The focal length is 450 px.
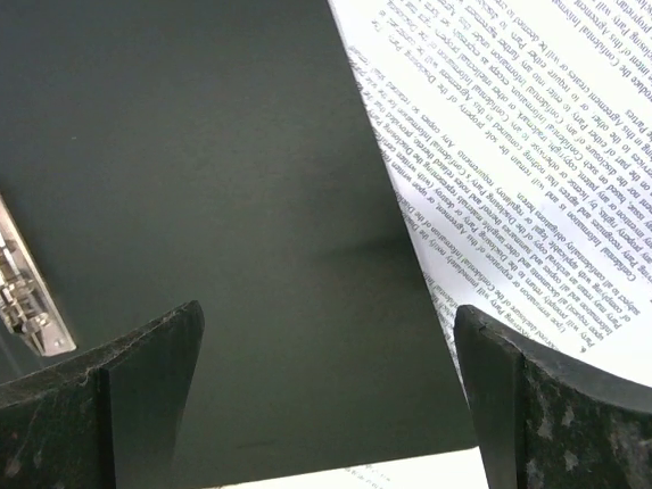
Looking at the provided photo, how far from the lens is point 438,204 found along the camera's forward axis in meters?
0.189

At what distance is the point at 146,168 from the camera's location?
0.218m

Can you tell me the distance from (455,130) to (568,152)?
45 mm

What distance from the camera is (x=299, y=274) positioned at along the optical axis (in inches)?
8.36

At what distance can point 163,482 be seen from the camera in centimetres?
11.9

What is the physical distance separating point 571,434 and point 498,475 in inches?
1.71

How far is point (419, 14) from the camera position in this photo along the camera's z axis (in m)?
0.172

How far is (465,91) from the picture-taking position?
0.175 metres

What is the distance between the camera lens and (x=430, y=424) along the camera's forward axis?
0.708 feet

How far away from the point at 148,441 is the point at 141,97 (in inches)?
6.26

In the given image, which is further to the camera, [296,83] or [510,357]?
[296,83]

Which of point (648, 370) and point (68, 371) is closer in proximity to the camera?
point (68, 371)

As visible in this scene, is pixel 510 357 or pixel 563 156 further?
pixel 563 156

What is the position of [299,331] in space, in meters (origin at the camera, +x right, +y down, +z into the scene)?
(-0.013, 0.043, 0.220)

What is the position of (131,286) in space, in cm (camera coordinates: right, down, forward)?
(-10.3, 2.2, 23.8)

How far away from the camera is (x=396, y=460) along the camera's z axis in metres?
0.226

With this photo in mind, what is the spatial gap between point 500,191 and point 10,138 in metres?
0.241

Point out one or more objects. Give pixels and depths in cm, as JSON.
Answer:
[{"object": "folder", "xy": [204, 152], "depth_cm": 20.9}]
